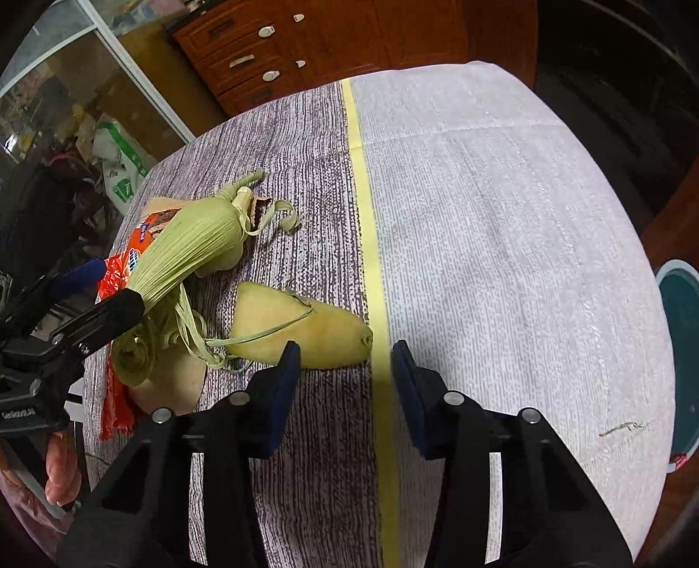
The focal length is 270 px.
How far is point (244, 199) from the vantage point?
0.588 feet

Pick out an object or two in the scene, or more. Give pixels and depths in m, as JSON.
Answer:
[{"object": "table", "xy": [503, 239], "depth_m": 0.138}]

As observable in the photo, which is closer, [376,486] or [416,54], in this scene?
[376,486]

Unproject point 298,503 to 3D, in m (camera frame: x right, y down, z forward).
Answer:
(-0.026, 0.122, 0.109)

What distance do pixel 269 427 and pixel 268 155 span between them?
0.233m

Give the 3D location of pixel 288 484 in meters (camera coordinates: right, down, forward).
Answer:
(-0.032, 0.112, 0.115)

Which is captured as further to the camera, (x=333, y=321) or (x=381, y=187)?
(x=381, y=187)

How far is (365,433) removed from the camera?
0.119m

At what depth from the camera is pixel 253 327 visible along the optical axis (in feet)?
0.455

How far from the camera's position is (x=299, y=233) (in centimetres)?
18.1

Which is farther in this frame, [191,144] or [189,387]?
[191,144]

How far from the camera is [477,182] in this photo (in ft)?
0.517

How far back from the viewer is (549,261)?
0.124 metres

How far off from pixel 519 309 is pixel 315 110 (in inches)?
10.52

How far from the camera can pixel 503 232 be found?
13.9 centimetres

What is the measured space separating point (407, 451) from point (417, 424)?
0.053 m

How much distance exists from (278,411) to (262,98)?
53.86 inches

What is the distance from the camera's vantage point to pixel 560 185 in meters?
0.139
